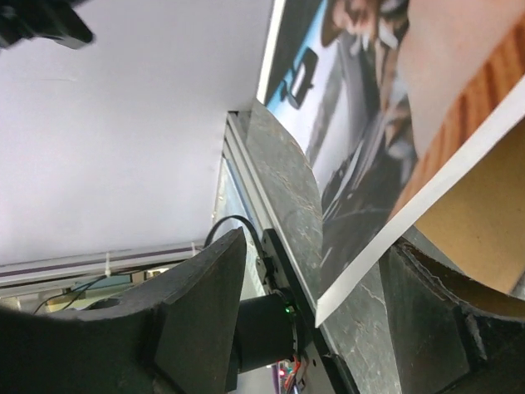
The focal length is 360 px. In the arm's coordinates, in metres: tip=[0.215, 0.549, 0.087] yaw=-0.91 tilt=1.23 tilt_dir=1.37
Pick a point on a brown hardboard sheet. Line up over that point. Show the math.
Brown hardboard sheet: at (488, 223)
Where the gripper would land: (435, 222)
Error right in the image ≈ 0.031 m
Error up in the image ≈ 0.004 m
Image right, in the arm's axes = (cos(yaw), sin(yaw)) = (cos(-0.91), sin(-0.91)) = (0.614, -0.790)
Image up, in the arm's axes = (-sin(yaw), cos(yaw)) = (0.790, 0.614)
Move = error right × image right + error up × image up = 0.031 × (0.614, -0.790) + 0.004 × (0.790, 0.614) = (0.022, -0.022) m
New position = tip + move = (0.215, 0.549) + (0.022, -0.022) = (0.237, 0.527) m
Length of the move = √(0.022² + (-0.022)²) = 0.031 m
Lined up before moving (within 0.02 m)? 0.031 ≥ 0.02, so no
